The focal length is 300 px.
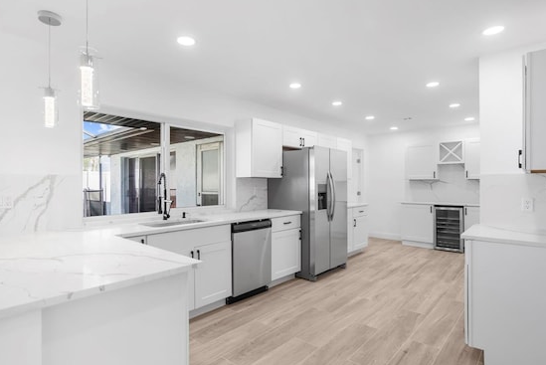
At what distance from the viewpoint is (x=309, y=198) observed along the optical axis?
4100mm

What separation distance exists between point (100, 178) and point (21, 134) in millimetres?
800

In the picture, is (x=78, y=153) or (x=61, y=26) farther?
(x=78, y=153)

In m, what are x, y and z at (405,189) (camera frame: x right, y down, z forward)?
(2.98, 0.16, 6.94)

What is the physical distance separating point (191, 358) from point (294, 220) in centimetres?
222

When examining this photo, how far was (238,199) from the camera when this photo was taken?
164 inches

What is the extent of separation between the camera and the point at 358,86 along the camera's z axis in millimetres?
3738

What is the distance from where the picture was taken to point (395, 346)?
97.7 inches

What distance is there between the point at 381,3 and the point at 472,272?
200 cm

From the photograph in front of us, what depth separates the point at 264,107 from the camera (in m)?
4.61

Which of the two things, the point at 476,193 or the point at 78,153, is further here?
the point at 476,193

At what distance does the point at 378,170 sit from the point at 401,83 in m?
4.01

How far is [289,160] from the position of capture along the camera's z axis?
4.30 m

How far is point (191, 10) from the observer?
2055 mm

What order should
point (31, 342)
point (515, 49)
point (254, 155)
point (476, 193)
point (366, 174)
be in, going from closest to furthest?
point (31, 342) → point (515, 49) → point (254, 155) → point (476, 193) → point (366, 174)

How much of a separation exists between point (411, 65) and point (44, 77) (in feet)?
11.1

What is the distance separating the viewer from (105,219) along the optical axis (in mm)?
2975

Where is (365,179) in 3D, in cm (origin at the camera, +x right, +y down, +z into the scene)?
(224, -7, 744)

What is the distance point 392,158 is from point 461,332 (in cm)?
496

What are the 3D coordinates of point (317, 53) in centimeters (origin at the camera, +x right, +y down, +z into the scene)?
(41, -118, 278)

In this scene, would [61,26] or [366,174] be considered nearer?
[61,26]

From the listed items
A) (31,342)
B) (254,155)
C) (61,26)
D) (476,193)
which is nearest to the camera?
(31,342)

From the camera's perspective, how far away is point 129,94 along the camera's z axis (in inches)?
120
